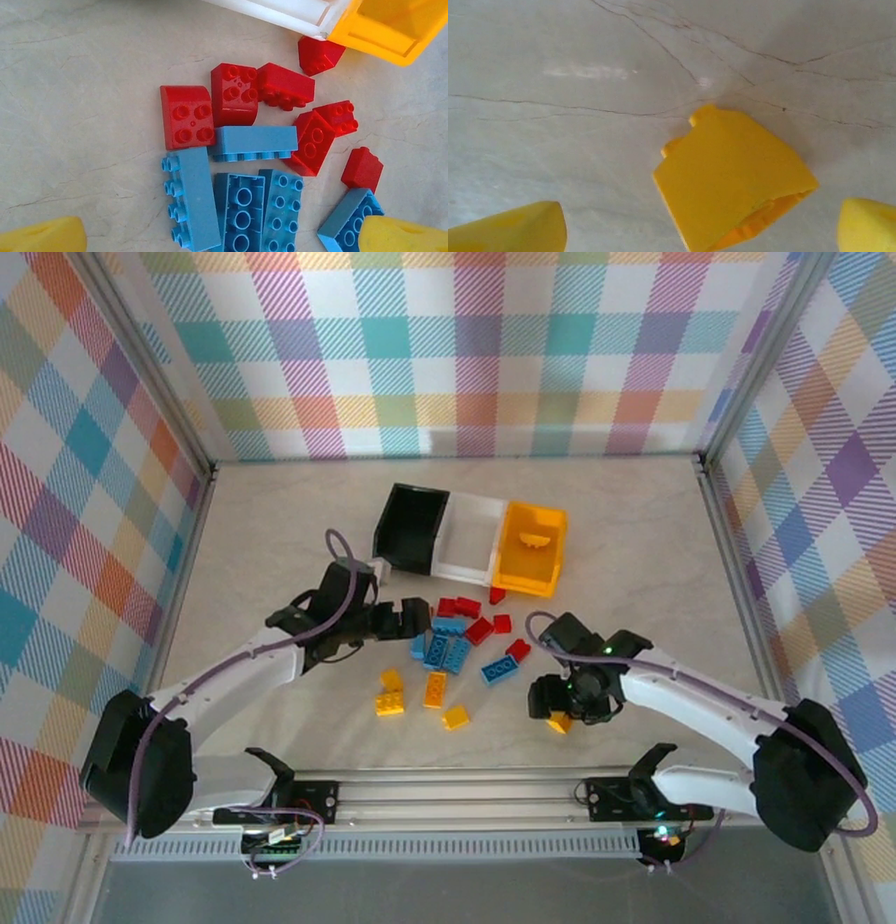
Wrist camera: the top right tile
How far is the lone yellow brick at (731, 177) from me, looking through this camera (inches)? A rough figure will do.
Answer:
Roughly 4 inches.
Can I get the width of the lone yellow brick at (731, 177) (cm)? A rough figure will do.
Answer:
Roughly 4 centimetres.
